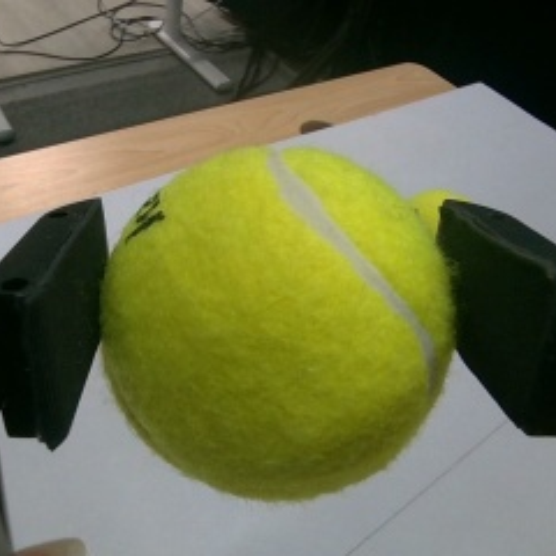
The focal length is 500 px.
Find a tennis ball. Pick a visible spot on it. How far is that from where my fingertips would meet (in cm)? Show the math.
Where the fingertips would meet: pixel (260, 256), depth ≈ 10.8 cm
Tennis ball: pixel (276, 306), depth ≈ 6.4 cm
Ahead = object depth - fingertip depth = 6.4 - 10.8 = -4.4 cm
Right of the fingertips ≈ 0.0 cm
Down from the fingertips ≈ 0.8 cm
Straight-line distance = √(ahead² + right² + down²) = √((-4.4)² + 0.0² + 0.8²) = 4.5 cm
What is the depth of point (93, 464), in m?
0.262
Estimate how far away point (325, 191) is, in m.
0.071
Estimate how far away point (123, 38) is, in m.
2.014
